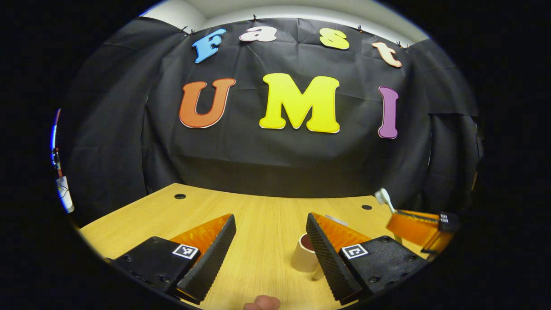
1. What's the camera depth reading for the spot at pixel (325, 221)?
122mm.
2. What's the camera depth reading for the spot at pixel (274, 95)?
594mm.
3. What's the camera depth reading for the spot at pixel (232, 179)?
632mm.
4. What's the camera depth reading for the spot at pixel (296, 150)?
614mm.
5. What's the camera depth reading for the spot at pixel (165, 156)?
602mm.
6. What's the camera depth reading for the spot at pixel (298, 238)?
335mm.
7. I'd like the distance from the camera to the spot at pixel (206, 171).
621mm.
